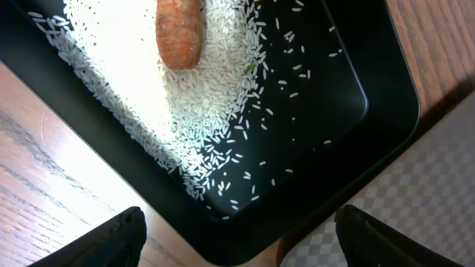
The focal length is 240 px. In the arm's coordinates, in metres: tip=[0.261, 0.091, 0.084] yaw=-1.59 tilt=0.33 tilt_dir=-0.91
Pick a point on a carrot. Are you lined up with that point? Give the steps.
Carrot: pixel (179, 23)
Where the gripper would land: (206, 148)
Error right in the image ≈ -0.018 m
Error up in the image ≈ 0.082 m
Image right, in the arm's axes = (cos(yaw), sin(yaw)) = (cos(-1.59), sin(-1.59)) = (-0.019, -1.000)
Image up, in the arm's axes = (-sin(yaw), cos(yaw)) = (1.000, -0.019)
Move = error right × image right + error up × image up = -0.018 × (-0.019, -1.000) + 0.082 × (1.000, -0.019) = (0.082, 0.016) m
Goal = tip + move = (0.261, 0.091) + (0.082, 0.016) = (0.343, 0.107) m
Distance to move = √(0.082² + 0.016²) = 0.084 m
Lined up (within 0.02 m)? 0.084 ≥ 0.02, so no
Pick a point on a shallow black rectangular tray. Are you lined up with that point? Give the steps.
Shallow black rectangular tray: pixel (364, 106)
Where the gripper would land: (206, 148)
Error right in the image ≈ 0.135 m
Error up in the image ≈ 0.029 m
Image right, in the arm's axes = (cos(yaw), sin(yaw)) = (cos(-1.59), sin(-1.59)) = (-0.019, -1.000)
Image up, in the arm's axes = (-sin(yaw), cos(yaw)) = (1.000, -0.019)
Move = error right × image right + error up × image up = 0.135 × (-0.019, -1.000) + 0.029 × (1.000, -0.019) = (0.026, -0.136) m
Goal = tip + move = (0.261, 0.091) + (0.026, -0.136) = (0.287, -0.045) m
Distance to move = √(0.026² + (-0.136)²) = 0.138 m
Lined up (within 0.02 m)? 0.138 ≥ 0.02, so no
